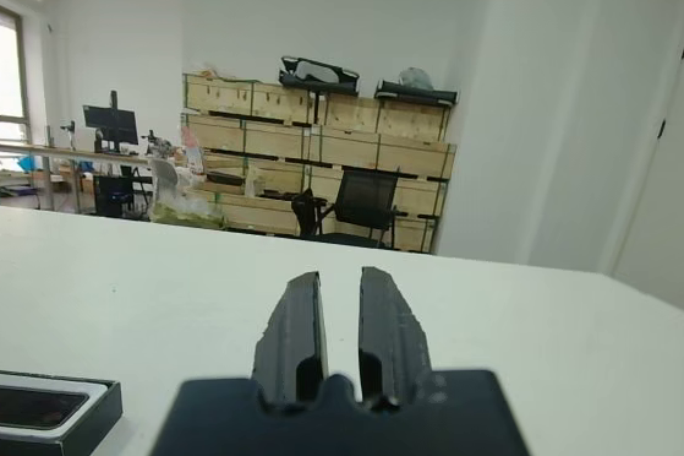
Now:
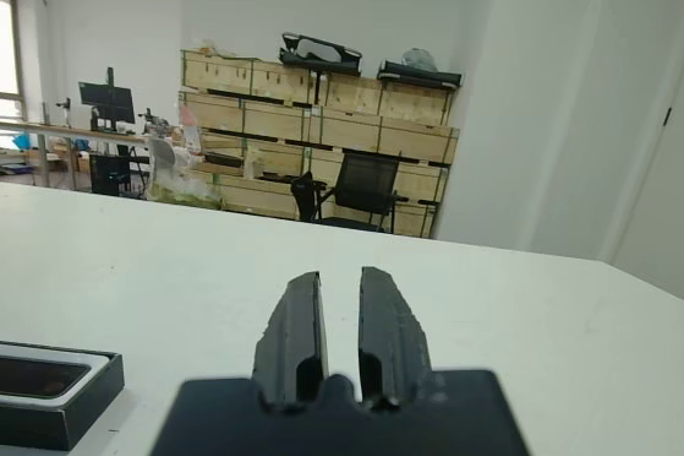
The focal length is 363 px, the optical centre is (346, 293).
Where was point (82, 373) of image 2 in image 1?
[80, 402]
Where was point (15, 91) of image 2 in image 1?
[20, 114]
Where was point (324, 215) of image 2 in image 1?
[325, 230]
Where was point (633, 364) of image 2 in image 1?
[635, 380]
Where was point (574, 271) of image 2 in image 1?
[574, 285]
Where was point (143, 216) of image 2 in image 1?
[145, 237]
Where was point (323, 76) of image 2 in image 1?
[322, 96]
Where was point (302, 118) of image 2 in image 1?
[302, 137]
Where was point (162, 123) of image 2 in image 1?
[164, 144]
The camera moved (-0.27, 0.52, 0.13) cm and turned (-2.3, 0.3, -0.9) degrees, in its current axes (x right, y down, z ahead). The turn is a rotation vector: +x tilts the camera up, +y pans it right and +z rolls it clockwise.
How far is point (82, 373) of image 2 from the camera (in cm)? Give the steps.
Match in image 1: (80, 402)
Lens distortion: small
Without the rotation = (80, 402) rotated by (2.3, -0.3, 0.9) degrees = (78, 383)
Disparity in y = 383 - 373 = 10 px
Pixels from centre = 383 - 293 = 90 px
Depth = (focal length * move down - pixels from centre * move ahead) / disparity = (363 * 0.52 - 90 * 0.13) / 10 = (188.76 - 11.7) / 10 = 177.06 / 10 = 17.7 cm
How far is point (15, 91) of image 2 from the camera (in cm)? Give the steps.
Match in image 1: (20, 114)
Lens distortion: too large to triangulate
Depth ≈ 378.8 cm
